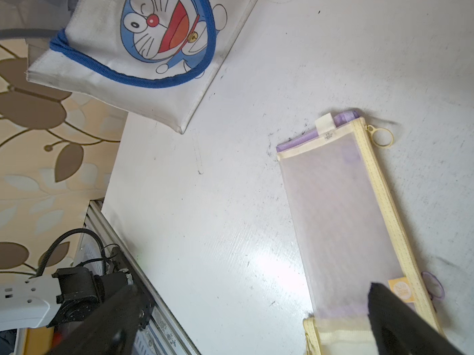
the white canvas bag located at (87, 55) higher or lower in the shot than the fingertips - higher
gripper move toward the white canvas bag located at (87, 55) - 20.0 cm to the left, 8.1 cm up, 24.2 cm forward
